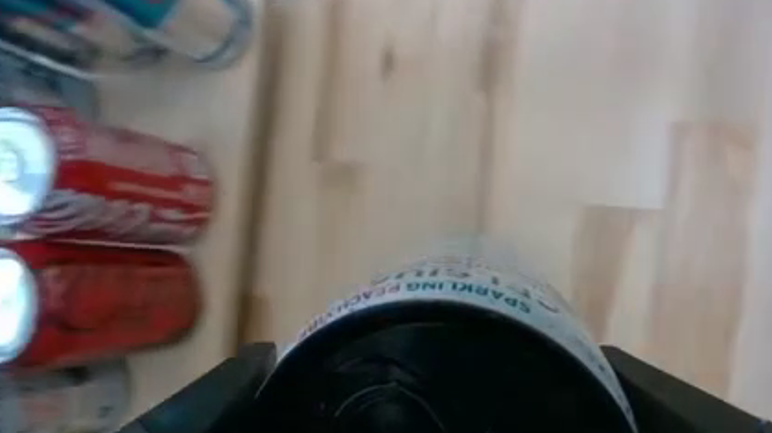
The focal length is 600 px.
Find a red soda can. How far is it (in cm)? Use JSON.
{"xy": [61, 304], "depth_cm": 27.8}
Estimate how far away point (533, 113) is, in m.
0.355
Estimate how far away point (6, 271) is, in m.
0.272
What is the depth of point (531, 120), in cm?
35.5
